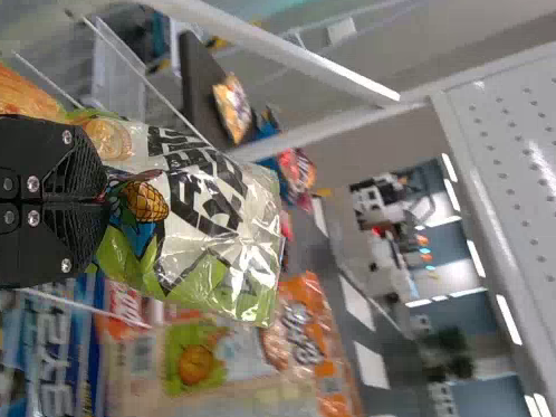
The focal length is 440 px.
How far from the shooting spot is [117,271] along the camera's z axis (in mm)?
160

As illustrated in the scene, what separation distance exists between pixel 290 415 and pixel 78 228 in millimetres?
261

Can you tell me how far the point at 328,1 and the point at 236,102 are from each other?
3.417ft

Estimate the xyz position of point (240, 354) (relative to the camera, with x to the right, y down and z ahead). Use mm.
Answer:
(-31, 121, 365)

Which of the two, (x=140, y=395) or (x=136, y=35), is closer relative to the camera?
(x=140, y=395)

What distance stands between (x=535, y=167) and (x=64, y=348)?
0.456 m

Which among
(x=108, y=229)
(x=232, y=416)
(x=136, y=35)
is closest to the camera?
(x=108, y=229)

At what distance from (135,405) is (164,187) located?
261mm

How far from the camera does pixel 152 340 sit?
375 mm

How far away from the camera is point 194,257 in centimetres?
16.2

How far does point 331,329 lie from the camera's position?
1.311 feet

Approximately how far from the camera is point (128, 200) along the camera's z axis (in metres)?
0.153

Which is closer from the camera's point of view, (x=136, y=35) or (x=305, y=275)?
(x=305, y=275)

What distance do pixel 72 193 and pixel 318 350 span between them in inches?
11.16

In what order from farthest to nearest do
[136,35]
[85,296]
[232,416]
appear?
1. [136,35]
2. [85,296]
3. [232,416]

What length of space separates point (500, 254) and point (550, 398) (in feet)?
0.357

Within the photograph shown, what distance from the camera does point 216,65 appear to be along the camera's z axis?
1488 millimetres

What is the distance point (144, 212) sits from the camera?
152 mm

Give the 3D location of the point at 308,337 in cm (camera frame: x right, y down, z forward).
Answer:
(2.6, 11.1, 38.3)

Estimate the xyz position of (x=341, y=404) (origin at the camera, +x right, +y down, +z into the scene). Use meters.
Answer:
(0.049, 0.154, 0.351)

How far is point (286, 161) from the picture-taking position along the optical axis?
4.989ft

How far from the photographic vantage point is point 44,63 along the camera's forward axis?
5.893ft
